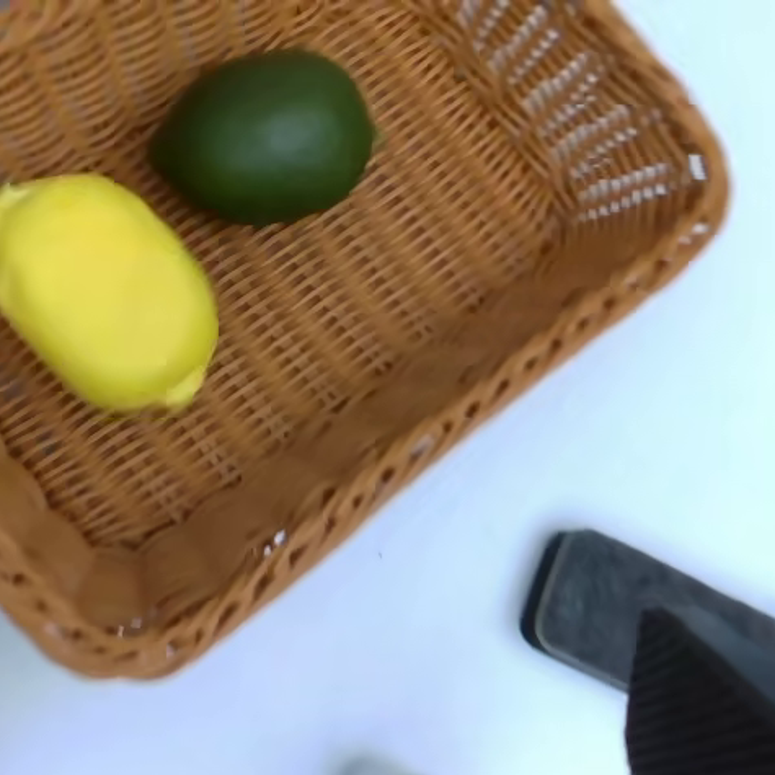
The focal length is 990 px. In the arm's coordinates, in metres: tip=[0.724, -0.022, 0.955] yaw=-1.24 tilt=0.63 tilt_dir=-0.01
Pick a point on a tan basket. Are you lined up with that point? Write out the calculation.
Tan basket: pixel (286, 540)
Spot straight below the gripper: (143, 605)
Offset right in the picture ≈ 0.040 m
Offset up in the picture ≈ 0.019 m
Picture right, in the arm's axes = (cos(yaw), sin(yaw)) = (cos(-1.24), sin(-1.24)) = (0.325, -0.946)
Picture up, in the arm's axes = (-sin(yaw), cos(yaw)) = (0.946, 0.325)
Move = offset right * picture right + offset up * picture up = 0.040 * (0.325, -0.946) + 0.019 * (0.946, 0.325) = (0.031, -0.032) m
New position = tip + move = (0.724, -0.022) + (0.031, -0.032) = (0.755, -0.054) m
Length of the move = sqrt(0.031^2 + (-0.032)^2) = 0.045 m
Lined up (within 0.02 m)? 0.045 >= 0.02, so no
